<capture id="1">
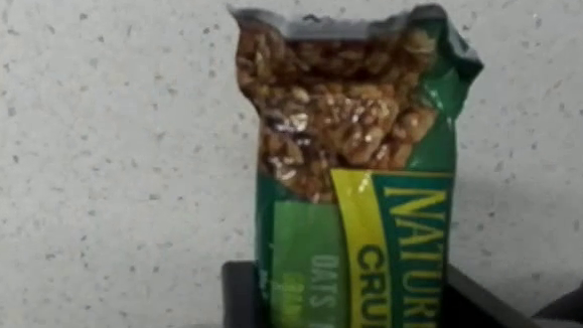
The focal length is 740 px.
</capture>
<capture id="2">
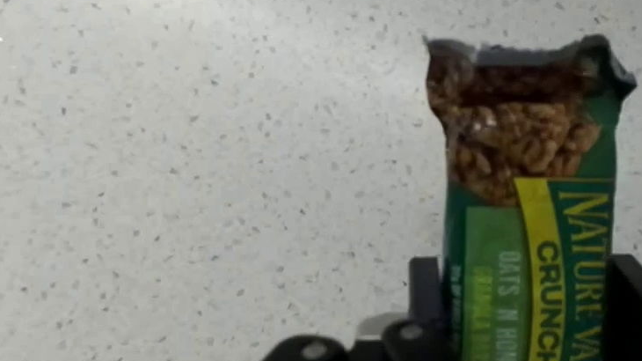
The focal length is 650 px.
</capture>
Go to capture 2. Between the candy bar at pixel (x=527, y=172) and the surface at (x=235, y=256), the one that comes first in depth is the candy bar at pixel (x=527, y=172).
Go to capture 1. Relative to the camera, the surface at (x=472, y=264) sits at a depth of 273 mm.
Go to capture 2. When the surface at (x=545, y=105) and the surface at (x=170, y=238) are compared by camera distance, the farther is the surface at (x=170, y=238).
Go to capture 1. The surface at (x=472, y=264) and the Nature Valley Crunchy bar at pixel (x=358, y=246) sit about 136 mm from each other.
